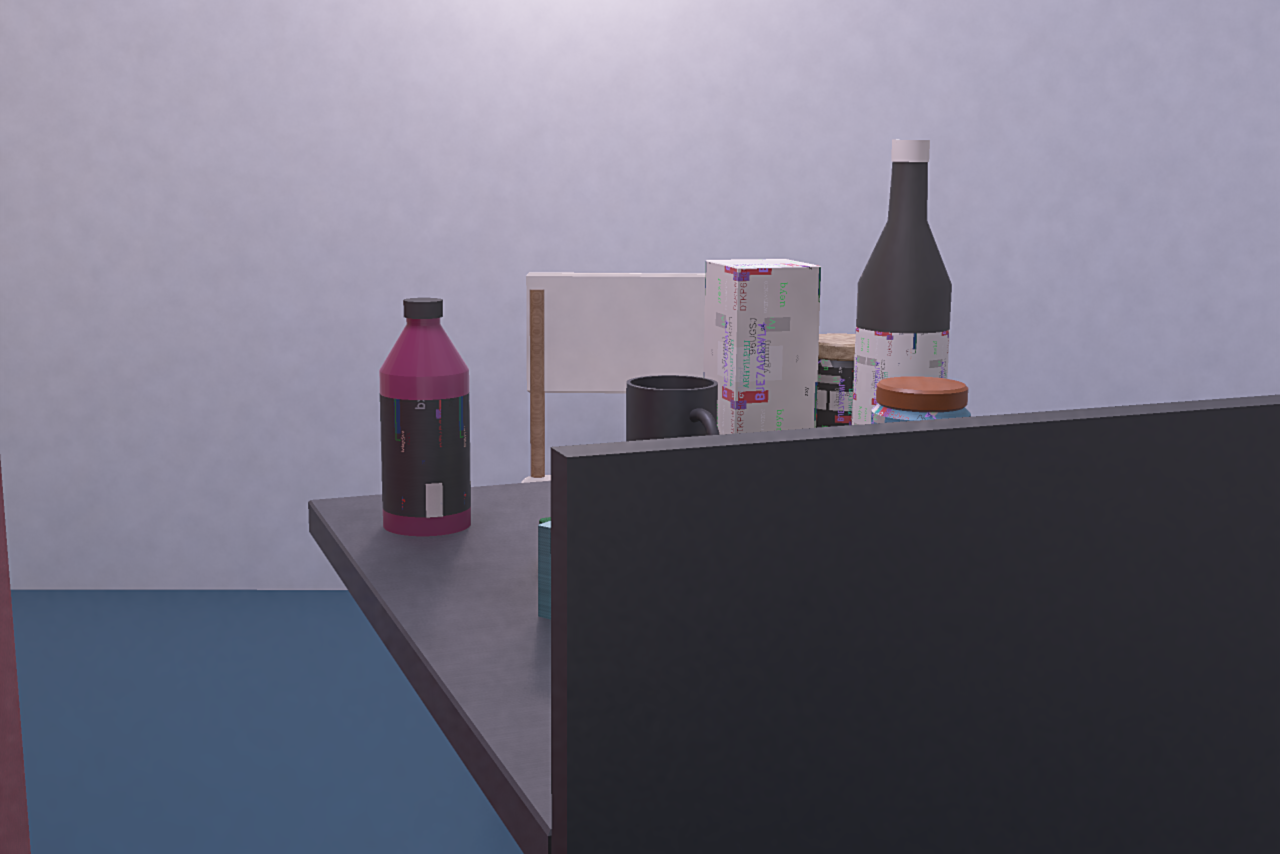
Need depth of the bottle seen at (425, 428) from the camera.
Its depth is about 1.11m.

Tell me the distance between the box seen at (762, 343) and the bottle seen at (425, 428).
approx 0.29m

What is the true 3D distance from pixel (477, 427) to pixel (77, 549)?
Around 1.02m.

Looking at this photo, what's the depth of pixel (366, 403)?
Close to 3.53m.

What's the spatial distance between pixel (773, 328) and pixel (208, 453)?
approx 2.60m

How much is the distance from pixel (863, 288) to pixel (366, 403)?
I'd say 2.49m.

what depth is the box seen at (762, 343) at
Roughly 1.22m from the viewpoint.

Find out if pixel (208, 453) is farther than 2.1m from the camera
Yes.

